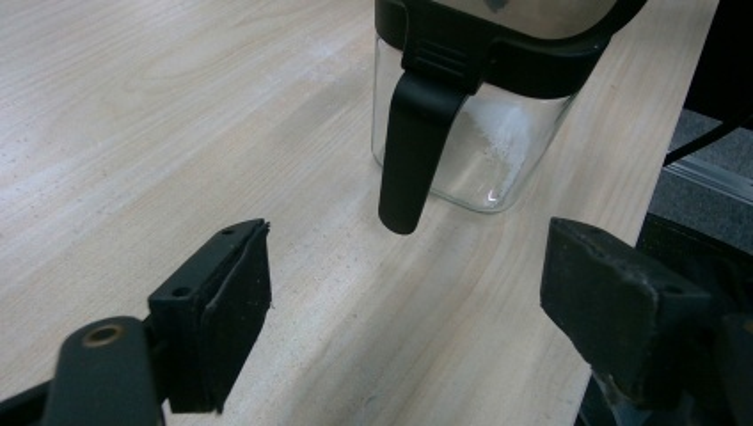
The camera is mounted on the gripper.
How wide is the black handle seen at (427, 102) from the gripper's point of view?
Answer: 1.7 cm
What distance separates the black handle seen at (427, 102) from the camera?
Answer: 10.5 cm
